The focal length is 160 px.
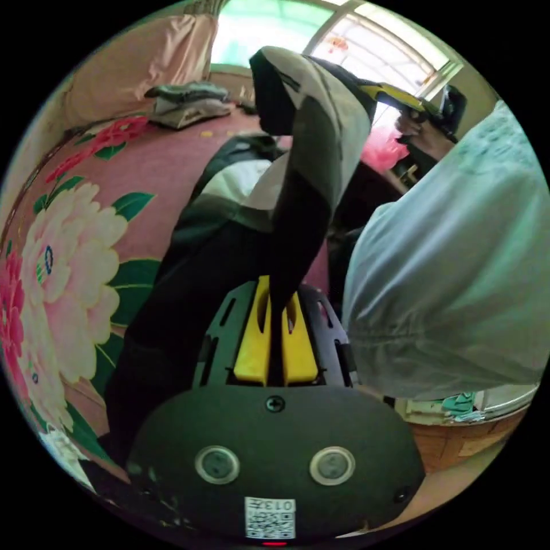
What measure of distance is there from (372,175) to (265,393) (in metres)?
1.417

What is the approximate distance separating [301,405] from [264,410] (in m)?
0.013

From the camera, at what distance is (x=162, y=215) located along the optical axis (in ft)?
1.134

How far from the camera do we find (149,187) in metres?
0.361

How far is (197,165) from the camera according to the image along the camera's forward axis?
1.499 feet

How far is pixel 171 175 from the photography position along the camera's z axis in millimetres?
404

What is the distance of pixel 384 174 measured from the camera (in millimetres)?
968

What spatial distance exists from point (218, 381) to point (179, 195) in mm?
509

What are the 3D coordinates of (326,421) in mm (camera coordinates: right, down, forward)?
(16, 47, 40)

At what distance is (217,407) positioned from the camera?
0.142ft

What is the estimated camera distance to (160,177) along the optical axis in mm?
386

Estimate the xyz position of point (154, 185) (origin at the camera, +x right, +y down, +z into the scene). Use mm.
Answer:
(-384, -297, 369)

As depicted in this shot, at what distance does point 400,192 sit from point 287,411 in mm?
1585

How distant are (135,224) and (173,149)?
0.433 m

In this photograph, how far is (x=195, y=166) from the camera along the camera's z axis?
1.482 ft

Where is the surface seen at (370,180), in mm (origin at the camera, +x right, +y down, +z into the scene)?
(734, -773, 991)

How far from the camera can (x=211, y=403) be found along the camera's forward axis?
44mm

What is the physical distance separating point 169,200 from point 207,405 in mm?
507
